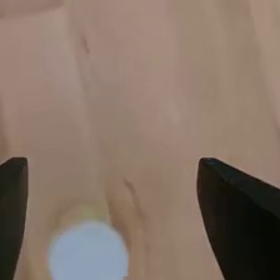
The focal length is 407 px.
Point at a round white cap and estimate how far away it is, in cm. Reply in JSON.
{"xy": [89, 259], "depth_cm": 13.4}
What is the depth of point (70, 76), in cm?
20.0
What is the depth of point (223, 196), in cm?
9.1
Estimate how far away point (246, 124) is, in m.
0.202
